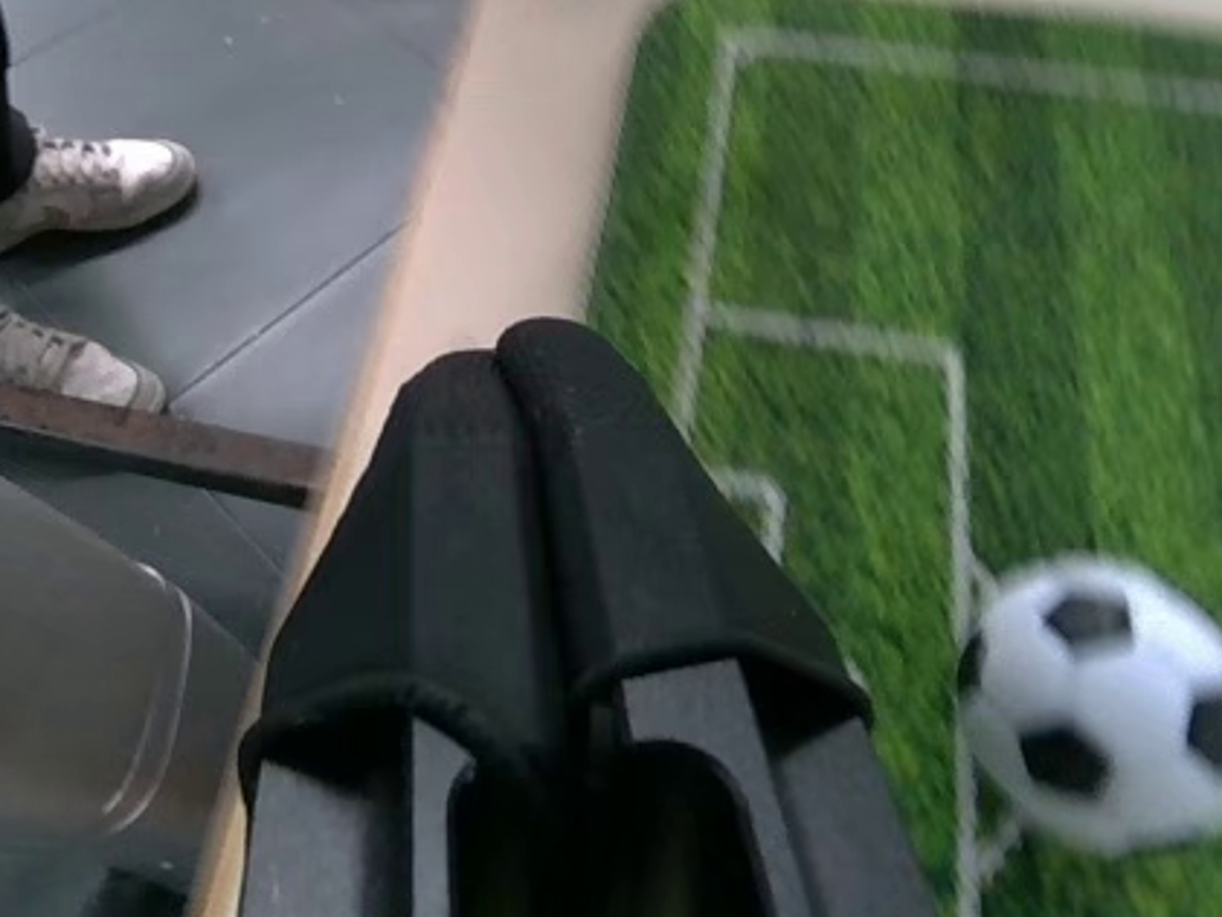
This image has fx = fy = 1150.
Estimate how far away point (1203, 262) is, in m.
0.143
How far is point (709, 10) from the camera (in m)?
0.170
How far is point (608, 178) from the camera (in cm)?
15.6
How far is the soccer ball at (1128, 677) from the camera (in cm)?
10.5
